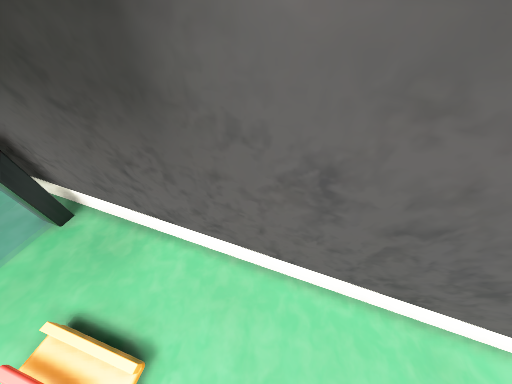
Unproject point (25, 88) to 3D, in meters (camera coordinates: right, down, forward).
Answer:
(-0.325, -0.146, 0.262)

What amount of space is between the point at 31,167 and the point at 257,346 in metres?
0.681

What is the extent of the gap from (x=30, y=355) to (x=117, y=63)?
1.814ft

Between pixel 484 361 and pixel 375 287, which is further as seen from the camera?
pixel 484 361

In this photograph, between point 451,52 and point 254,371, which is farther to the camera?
point 254,371

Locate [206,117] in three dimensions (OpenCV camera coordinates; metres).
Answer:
(-0.055, -0.083, 0.206)

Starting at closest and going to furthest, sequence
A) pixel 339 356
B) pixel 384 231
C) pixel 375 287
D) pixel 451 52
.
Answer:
pixel 451 52
pixel 384 231
pixel 375 287
pixel 339 356

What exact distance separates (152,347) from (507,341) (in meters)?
0.737

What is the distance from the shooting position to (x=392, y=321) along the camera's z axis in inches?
17.33

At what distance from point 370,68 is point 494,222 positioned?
0.692 ft

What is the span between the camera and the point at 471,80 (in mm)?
124

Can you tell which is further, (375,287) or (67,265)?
(67,265)

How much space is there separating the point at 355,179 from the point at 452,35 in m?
0.123

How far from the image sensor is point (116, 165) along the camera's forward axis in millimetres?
333

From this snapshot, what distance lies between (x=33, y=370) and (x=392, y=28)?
0.665 m

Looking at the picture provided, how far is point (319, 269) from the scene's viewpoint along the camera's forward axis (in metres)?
0.381

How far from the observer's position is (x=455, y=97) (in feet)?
0.435

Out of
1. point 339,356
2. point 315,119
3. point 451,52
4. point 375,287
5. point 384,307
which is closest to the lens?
point 451,52

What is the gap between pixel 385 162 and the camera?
0.595 feet

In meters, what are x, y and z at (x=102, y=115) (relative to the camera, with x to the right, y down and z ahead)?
(-0.210, -0.105, 0.253)

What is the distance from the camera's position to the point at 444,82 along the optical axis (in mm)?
129

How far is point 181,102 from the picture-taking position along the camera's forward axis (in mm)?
202

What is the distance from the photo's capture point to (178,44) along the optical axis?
0.533ft
